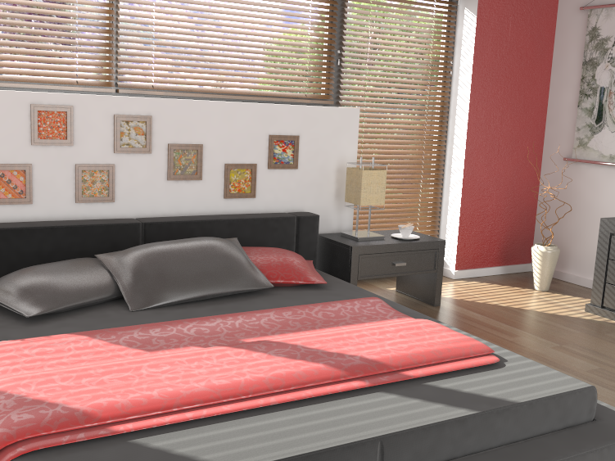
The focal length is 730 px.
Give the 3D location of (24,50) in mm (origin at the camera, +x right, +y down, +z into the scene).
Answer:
(-1461, -932, 3769)

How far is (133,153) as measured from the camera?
152 inches

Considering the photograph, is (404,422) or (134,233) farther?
(134,233)

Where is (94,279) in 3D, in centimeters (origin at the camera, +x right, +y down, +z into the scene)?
(-92, 21, 316)

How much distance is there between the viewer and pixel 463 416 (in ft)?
7.16

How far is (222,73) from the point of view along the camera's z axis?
4.33 metres

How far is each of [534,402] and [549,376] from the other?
0.25m

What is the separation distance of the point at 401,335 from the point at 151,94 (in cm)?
217

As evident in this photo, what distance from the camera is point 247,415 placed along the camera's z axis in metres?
2.11

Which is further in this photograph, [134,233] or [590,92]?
[590,92]

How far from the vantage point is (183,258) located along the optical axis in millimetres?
3309

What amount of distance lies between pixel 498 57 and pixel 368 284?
1.87 meters

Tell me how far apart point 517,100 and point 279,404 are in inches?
151

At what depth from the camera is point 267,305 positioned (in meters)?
3.27

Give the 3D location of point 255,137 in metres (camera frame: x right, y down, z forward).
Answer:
(-0.30, -0.54, 4.21)

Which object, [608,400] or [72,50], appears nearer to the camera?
[608,400]

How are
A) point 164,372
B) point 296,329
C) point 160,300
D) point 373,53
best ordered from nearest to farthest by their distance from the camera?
1. point 164,372
2. point 296,329
3. point 160,300
4. point 373,53

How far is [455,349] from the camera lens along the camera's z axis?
265 centimetres

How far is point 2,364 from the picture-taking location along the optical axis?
7.68ft

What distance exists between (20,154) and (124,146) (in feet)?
1.69

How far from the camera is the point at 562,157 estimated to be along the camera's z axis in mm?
5421

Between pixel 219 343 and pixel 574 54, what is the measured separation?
12.7 feet

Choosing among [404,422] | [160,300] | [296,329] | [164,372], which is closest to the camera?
[404,422]
